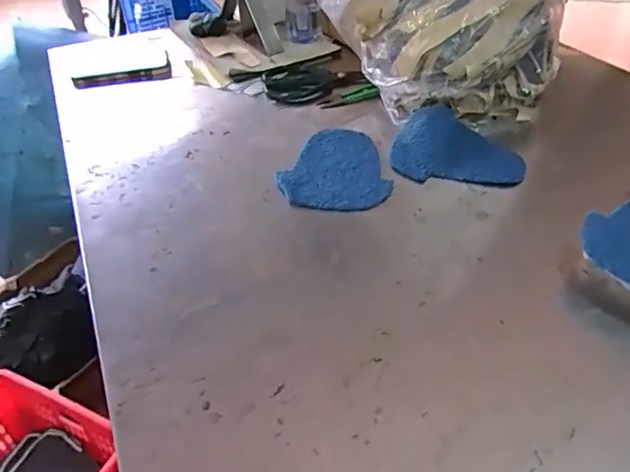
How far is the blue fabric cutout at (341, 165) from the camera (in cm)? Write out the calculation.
Opposite edges: (275, 180), (391, 181)
Physical size: about 13.5 cm
Size in the image = sqrt((391 - 275)^2 + (181 - 180)^2) = 116 px
Focal length: about 530 px
Distance = focal length * physical size / size in the image = 530 * 13.5 / 116 = 61.7 cm
